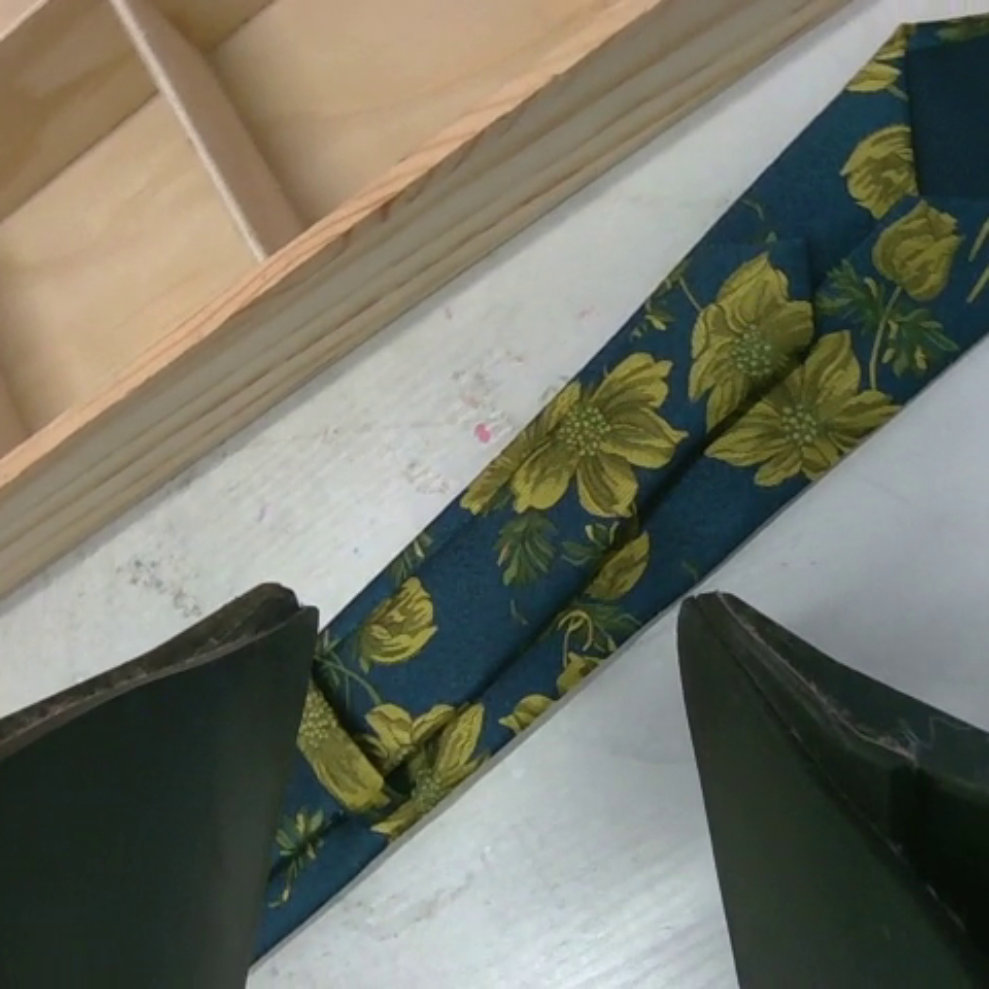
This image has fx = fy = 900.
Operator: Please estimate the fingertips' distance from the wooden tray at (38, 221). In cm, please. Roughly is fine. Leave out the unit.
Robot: 23
